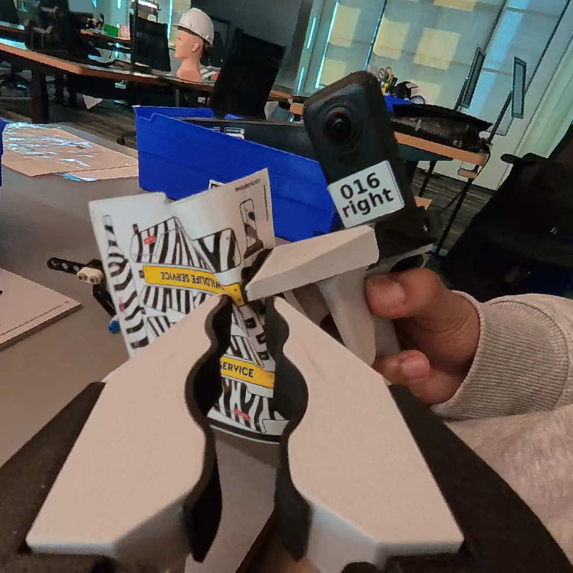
<question>So how far away from us is the sticker sheet at (168, 260) in this picture? Say it as you would aloud.</question>
<answer>fifteen centimetres</answer>
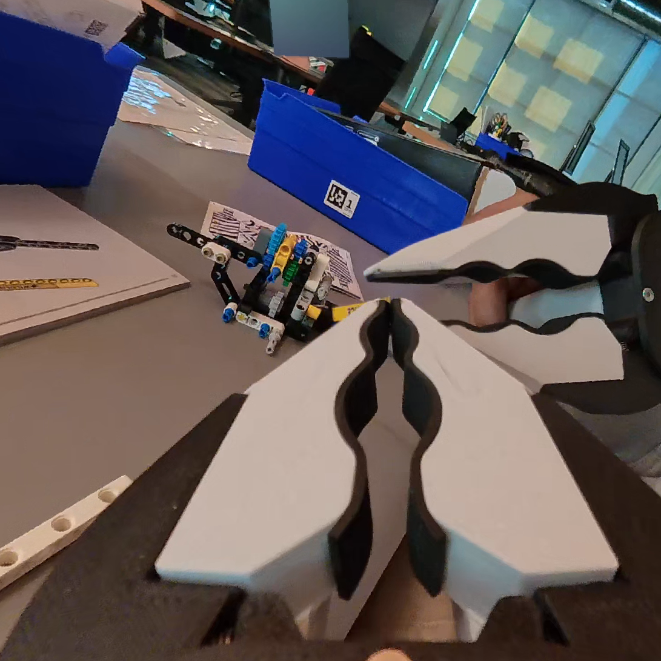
<question>So how far away from us is the spot at (299, 85) in this picture? Say it as you would aloud.</question>
<answer>three hundred centimetres</answer>
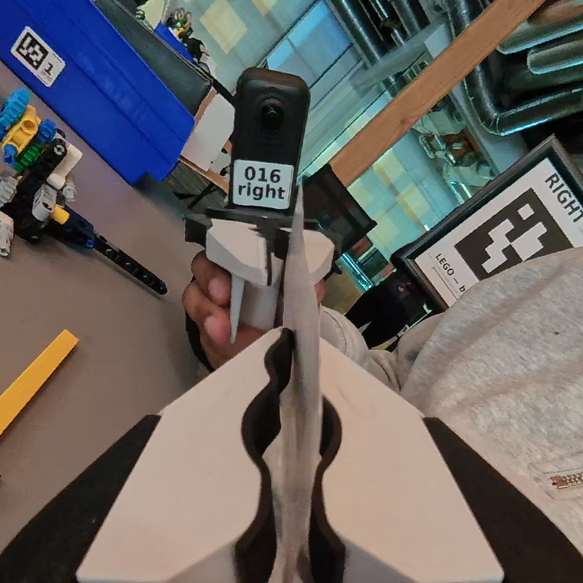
<question>So how far away from us is the blue bin at (37, 14) in this picture? Say it as you would aloud.</question>
<answer>forty-eight centimetres</answer>
